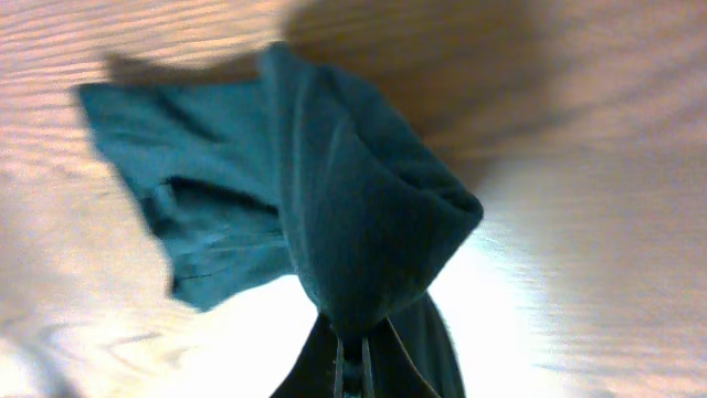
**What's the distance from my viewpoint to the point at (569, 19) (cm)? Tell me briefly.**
The camera is 17.2 cm from the point at (569, 19).

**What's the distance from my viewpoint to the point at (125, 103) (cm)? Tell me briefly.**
The camera is 26.4 cm from the point at (125, 103).

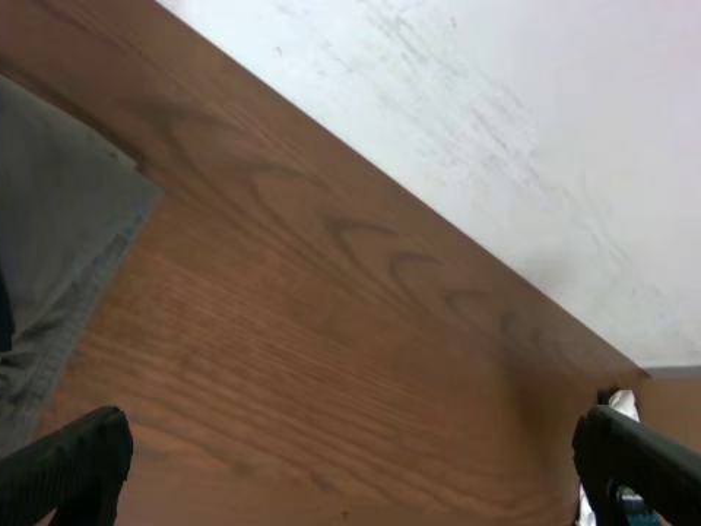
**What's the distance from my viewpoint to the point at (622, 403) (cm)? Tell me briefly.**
The camera is 88.6 cm from the point at (622, 403).

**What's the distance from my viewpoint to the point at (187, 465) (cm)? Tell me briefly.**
The camera is 35.2 cm from the point at (187, 465).

